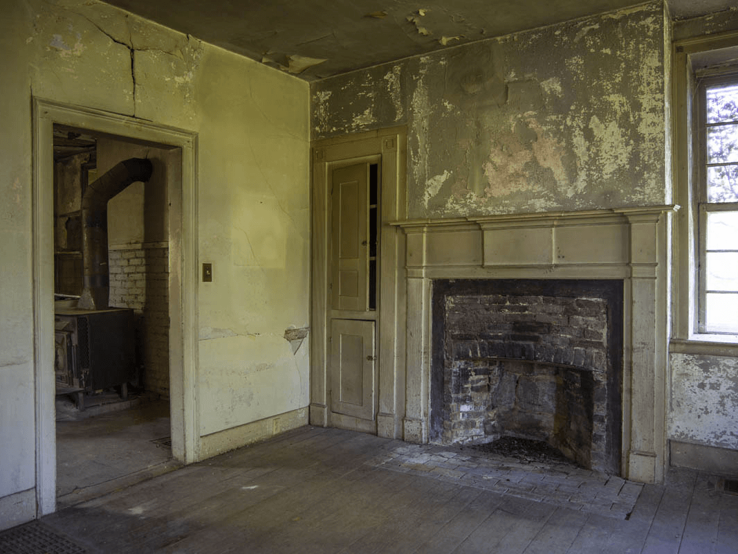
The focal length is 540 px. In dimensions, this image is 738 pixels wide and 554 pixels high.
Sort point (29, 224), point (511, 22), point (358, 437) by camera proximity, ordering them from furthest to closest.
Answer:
point (358, 437) → point (511, 22) → point (29, 224)

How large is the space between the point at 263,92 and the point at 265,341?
83.2 inches

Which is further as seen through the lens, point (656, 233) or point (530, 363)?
point (530, 363)

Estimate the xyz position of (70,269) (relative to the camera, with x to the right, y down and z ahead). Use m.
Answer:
(-4.54, -0.11, 8.26)

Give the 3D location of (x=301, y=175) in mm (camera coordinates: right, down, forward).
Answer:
(-624, -935, 4971)

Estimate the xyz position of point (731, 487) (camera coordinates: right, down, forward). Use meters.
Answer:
(2.32, 1.34, 3.40)

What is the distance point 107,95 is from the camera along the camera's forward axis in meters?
3.54

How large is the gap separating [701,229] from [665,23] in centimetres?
145

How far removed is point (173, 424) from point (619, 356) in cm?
325

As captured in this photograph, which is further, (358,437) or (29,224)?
(358,437)

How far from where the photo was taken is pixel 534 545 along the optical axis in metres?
2.74

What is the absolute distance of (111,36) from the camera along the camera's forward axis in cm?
356

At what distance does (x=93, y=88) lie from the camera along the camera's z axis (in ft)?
11.4

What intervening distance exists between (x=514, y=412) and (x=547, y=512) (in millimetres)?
1361

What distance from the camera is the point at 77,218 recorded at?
8.28m

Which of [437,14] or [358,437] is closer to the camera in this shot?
[437,14]

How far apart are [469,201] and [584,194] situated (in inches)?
33.7

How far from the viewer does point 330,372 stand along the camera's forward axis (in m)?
4.96

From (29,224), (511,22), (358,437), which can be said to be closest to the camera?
(29,224)

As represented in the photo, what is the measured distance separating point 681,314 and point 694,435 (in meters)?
0.83

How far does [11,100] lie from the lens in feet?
10.1

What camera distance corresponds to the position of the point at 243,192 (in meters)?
4.42

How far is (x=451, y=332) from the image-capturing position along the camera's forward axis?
434 cm
